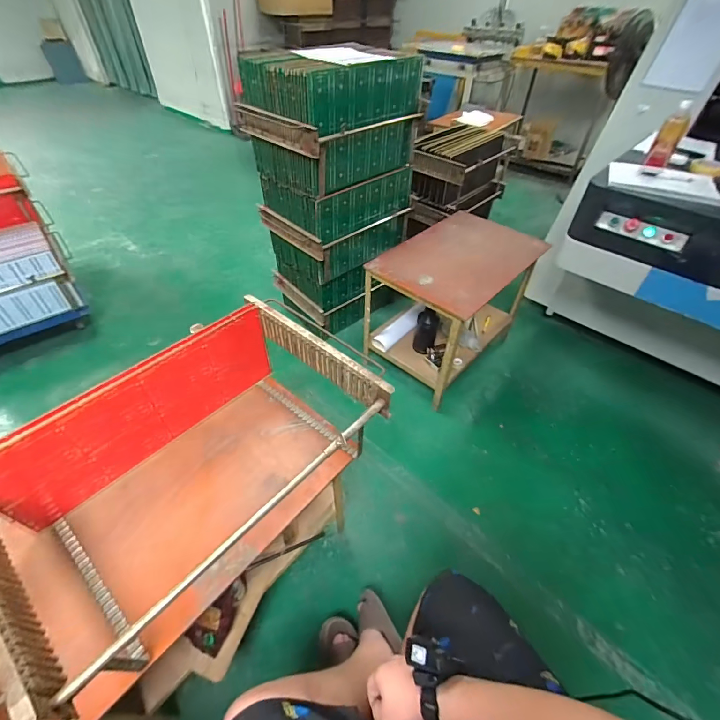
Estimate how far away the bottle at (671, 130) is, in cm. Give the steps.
Opposite edges: (690, 100), (651, 167)
True size ~ 25.4 cm
Size in the image = sqrt((690 - 651)**2 + (167 - 100)**2) = 78 px
Focal length ~ 370 px
Distance = focal length * true size / size in the image = 370 * 25.4 / 78 = 120.5 cm
